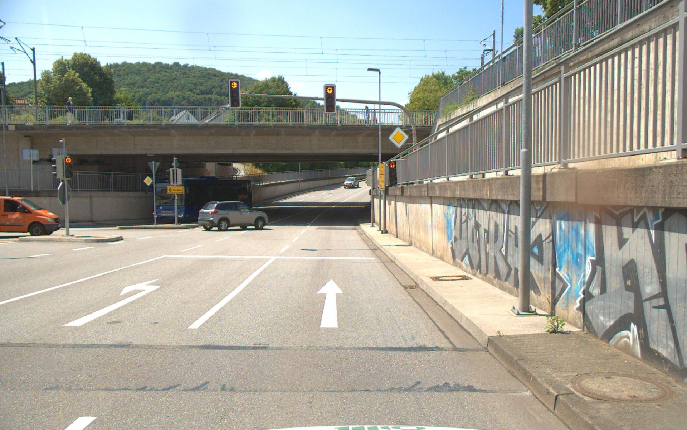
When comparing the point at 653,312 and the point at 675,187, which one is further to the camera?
the point at 653,312

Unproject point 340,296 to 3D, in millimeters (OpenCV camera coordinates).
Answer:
(-155, 1396, 9957)

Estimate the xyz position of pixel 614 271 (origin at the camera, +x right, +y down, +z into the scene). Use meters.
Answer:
(2.66, 0.57, 5.78)

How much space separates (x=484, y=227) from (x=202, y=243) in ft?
47.8

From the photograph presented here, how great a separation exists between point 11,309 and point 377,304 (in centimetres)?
539

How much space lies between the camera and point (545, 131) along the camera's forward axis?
309 inches

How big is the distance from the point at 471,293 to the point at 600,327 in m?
3.25

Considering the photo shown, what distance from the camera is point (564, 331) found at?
6.36 meters

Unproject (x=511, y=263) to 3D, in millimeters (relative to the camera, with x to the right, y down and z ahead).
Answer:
(2598, 787, 9252)

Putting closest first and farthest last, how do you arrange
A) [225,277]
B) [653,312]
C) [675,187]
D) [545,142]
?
[675,187] < [653,312] < [545,142] < [225,277]

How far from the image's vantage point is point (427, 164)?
17492 millimetres

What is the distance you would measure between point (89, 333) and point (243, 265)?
26.0ft

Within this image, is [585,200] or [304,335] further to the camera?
[304,335]

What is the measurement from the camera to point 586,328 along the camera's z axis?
644cm

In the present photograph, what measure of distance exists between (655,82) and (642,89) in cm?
22

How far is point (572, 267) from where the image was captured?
22.5 ft

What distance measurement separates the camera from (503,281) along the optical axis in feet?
31.6

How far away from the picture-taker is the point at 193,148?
41620 millimetres

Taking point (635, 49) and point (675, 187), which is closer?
point (675, 187)

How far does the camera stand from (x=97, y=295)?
9.75m

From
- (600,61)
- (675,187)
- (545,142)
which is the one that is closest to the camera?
(675,187)

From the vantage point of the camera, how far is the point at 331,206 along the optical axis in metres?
63.8

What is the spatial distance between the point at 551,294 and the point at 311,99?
51.3 ft
